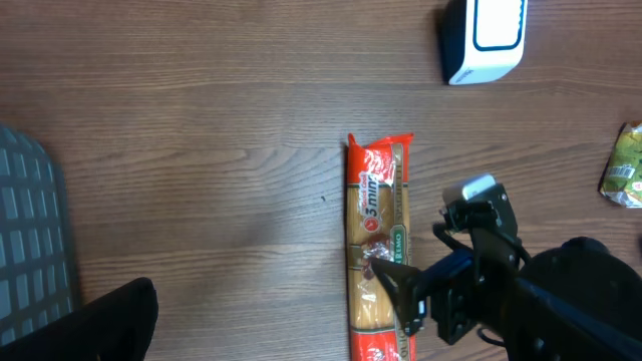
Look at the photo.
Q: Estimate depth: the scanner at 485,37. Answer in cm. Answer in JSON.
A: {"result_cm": 41.7}
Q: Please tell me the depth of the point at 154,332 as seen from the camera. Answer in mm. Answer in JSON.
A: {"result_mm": 387}
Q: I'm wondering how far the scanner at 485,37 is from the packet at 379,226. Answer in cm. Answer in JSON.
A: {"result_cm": 27.8}
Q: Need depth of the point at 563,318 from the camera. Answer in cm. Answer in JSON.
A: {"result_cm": 7.1}
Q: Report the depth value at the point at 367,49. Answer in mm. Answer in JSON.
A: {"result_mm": 462}
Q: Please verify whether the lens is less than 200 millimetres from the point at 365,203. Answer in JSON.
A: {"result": false}
